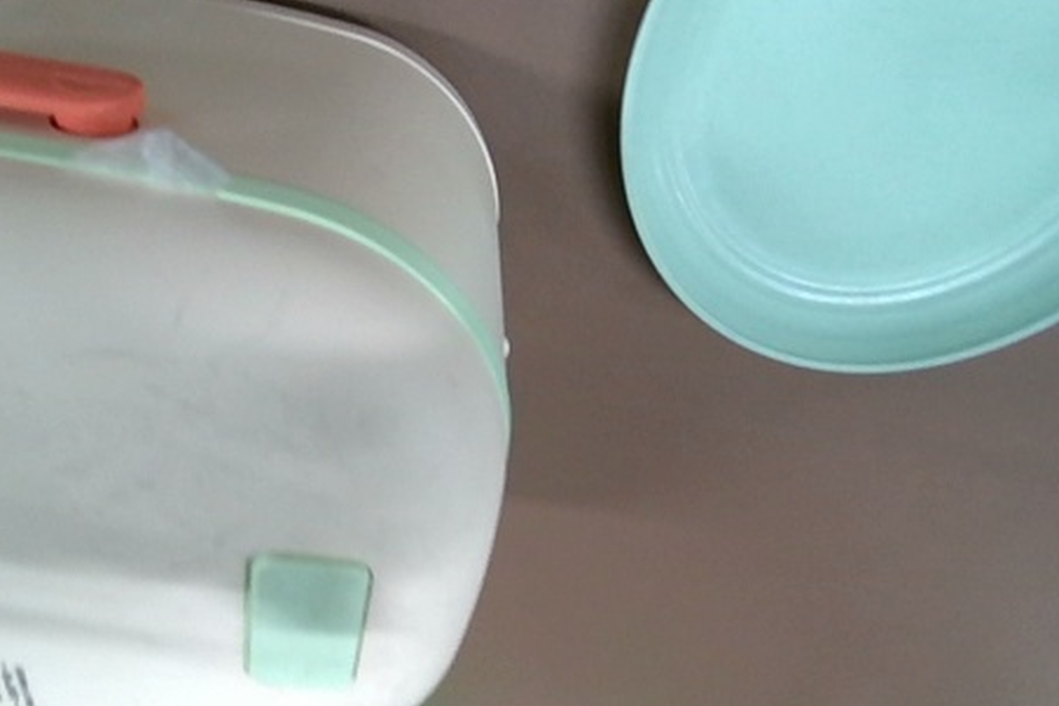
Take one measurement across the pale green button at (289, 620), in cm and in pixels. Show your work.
True size ~ 2.5 cm
Edges: (246, 616), (362, 627)
Size in the image = sqrt((362 - 246)**2 + (627 - 616)**2) = 117 px
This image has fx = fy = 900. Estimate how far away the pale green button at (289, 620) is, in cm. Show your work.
Distance = focal length * true size / size in the image = 900 * 2.5 / 117 = 19.2 cm
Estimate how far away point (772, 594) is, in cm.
46.3
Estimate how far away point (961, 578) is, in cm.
44.9
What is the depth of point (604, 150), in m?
0.32
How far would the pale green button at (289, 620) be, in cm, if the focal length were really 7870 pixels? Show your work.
Distance = focal length * true size / size in the image = 7870 * 2.5 / 117 = 168.2 cm
